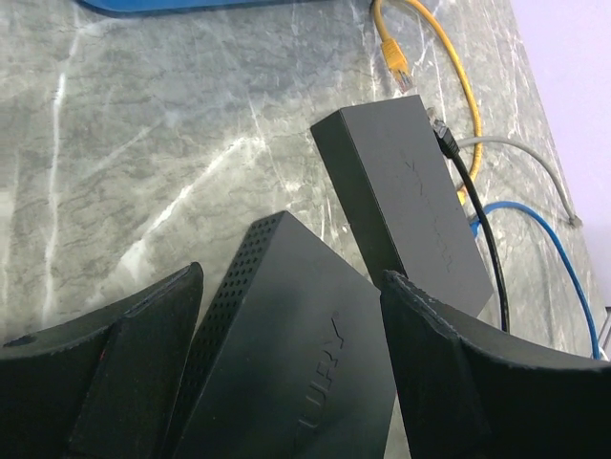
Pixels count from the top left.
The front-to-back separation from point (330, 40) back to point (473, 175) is 10.5 centimetres.
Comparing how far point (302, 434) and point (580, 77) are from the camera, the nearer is point (302, 434).
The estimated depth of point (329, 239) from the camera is 21.1 centimetres.
